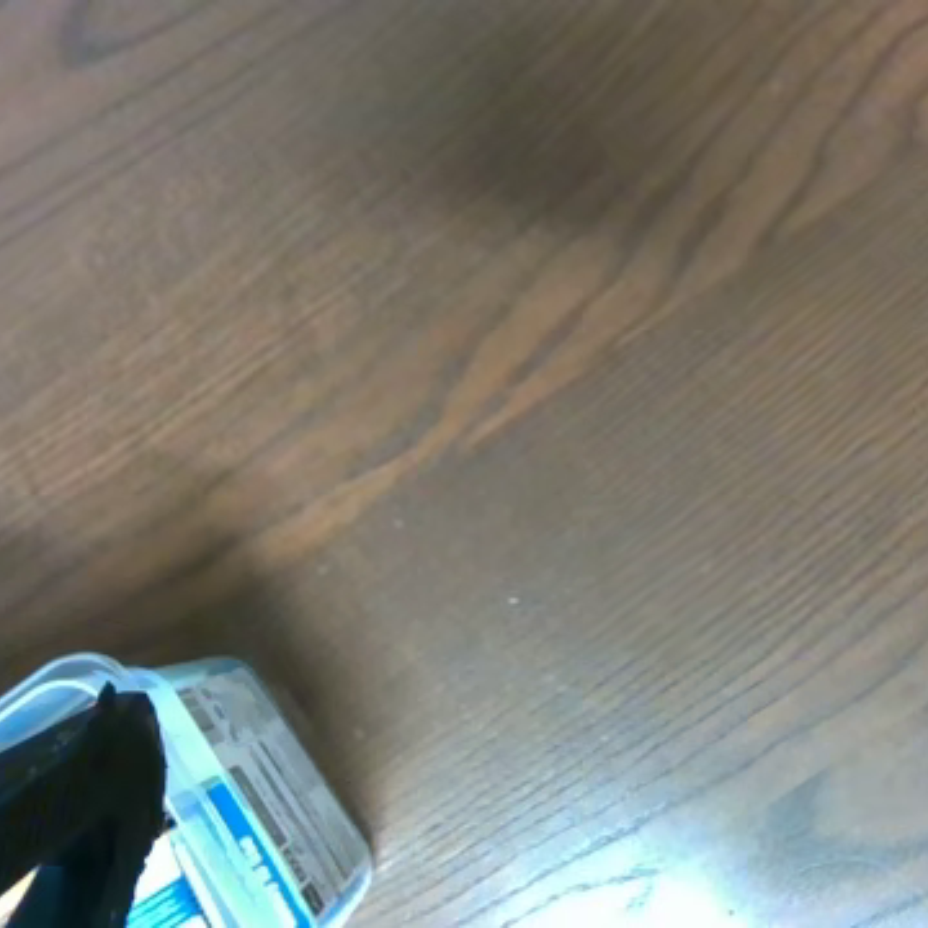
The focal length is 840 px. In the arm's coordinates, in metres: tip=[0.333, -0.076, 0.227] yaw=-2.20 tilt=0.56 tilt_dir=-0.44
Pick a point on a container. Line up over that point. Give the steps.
Container: at (259, 862)
Spot straight below the gripper: (645, 621)
Gap right in the picture ≈ -0.124 m
Gap up in the picture ≈ -0.076 m
Picture right, in the arm's axes = (cos(yaw), sin(yaw)) = (cos(-2.20), sin(-2.20)) = (-0.589, -0.808)
Picture up, in the arm's axes = (-sin(yaw), cos(yaw)) = (0.808, -0.589)
Move = gap right * picture right + gap up * picture up = -0.124 * (-0.589, -0.808) + (-0.076) * (0.808, -0.589) = (0.012, 0.145) m
Goal = tip + move = (0.333, -0.076) + (0.012, 0.145) = (0.345, 0.069) m
Distance to move = sqrt(0.012^2 + 0.145^2) = 0.145 m
Lined up to begin with (within 0.02 m)? 0.145 >= 0.02, so no
